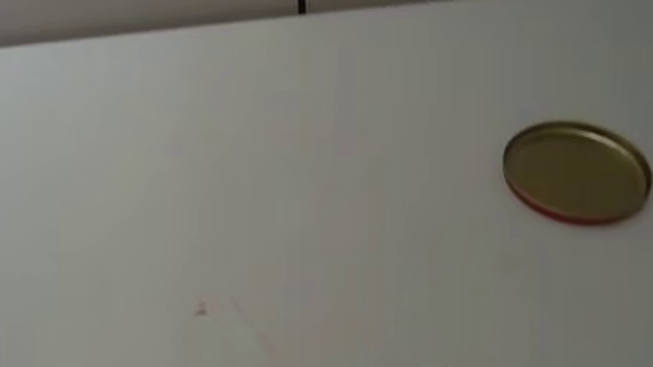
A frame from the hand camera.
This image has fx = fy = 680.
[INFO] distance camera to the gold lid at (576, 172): 12.1 inches
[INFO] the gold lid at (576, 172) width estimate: 2.6 inches
